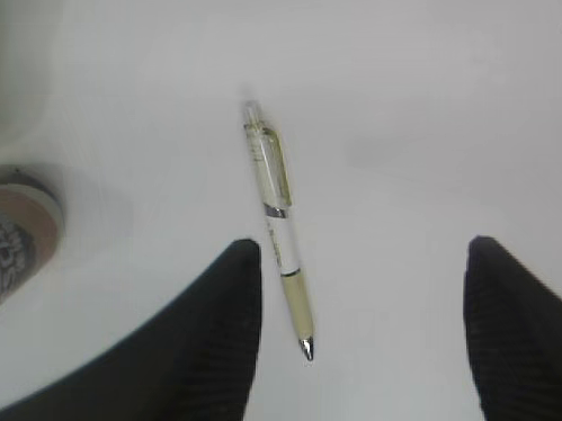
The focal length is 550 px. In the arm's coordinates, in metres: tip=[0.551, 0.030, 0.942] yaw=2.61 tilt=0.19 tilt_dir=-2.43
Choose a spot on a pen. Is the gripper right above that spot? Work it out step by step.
Pen: pixel (265, 145)
Going straight down, the gripper lands at: (339, 128)
Error right in the picture ≈ -0.039 m
Error up in the picture ≈ -0.008 m
Picture right, in the arm's axes = (cos(yaw), sin(yaw)) = (cos(2.61), sin(2.61)) = (-0.862, 0.507)
Picture up, in the arm's axes = (-sin(yaw), cos(yaw)) = (-0.507, -0.862)
Move = error right × picture right + error up × picture up = -0.039 × (-0.862, 0.507) + (-0.008) × (-0.507, -0.862) = (0.038, -0.013) m
New position = tip + move = (0.551, 0.030) + (0.038, -0.013) = (0.589, 0.017) m
Length of the move = √(0.038² + (-0.013)²) = 0.040 m
Lined up (within 0.02 m)? 0.040 ≥ 0.02, so no
